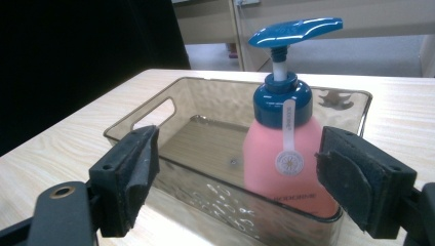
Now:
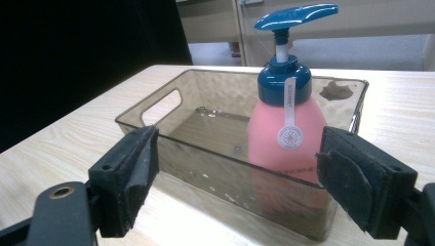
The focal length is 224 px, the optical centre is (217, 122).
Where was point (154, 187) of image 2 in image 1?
[145, 204]
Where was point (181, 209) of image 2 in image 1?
[173, 230]
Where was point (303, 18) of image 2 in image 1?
[302, 34]
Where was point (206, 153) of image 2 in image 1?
[199, 175]
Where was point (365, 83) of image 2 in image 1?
[369, 96]
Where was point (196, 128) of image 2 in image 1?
[190, 139]
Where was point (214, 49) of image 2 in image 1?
[212, 50]
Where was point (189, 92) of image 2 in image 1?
[183, 101]
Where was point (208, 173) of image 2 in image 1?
[202, 194]
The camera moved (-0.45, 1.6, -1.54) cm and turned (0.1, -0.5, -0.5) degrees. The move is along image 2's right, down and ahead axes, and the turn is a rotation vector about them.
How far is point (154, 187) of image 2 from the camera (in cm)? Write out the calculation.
Same point in image 1: (145, 204)
Lens distortion: small
With the camera's turn undone = (145, 204) rotated by (-0.1, 0.5, 0.5) degrees = (146, 204)
Shift in y = 204 − 187 = 17 px
Pixels from centre = 204 − 122 = 82 px
Depth = (focal length × move down − pixels from centre × move ahead) / shift = (224 × 1.6 − 82 × (-1.54)) / 17 = (358.4 − (-126.28)) / 17 = 484.68 / 17 = 28.5 cm
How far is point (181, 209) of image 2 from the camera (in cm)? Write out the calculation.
Same point in image 1: (173, 230)
Lens distortion: small
With the camera's turn undone = (173, 230) rotated by (-0.1, 0.5, 0.5) degrees = (174, 230)
Shift in y = 230 − 209 = 21 px
Pixels from centre = 230 − 122 = 108 px
Depth = (focal length × move down − pixels from centre × move ahead) / shift = (224 × 1.6 − 108 × (-1.54)) / 21 = (358.4 − (-166.32)) / 21 = 524.72 / 21 = 25.0 cm
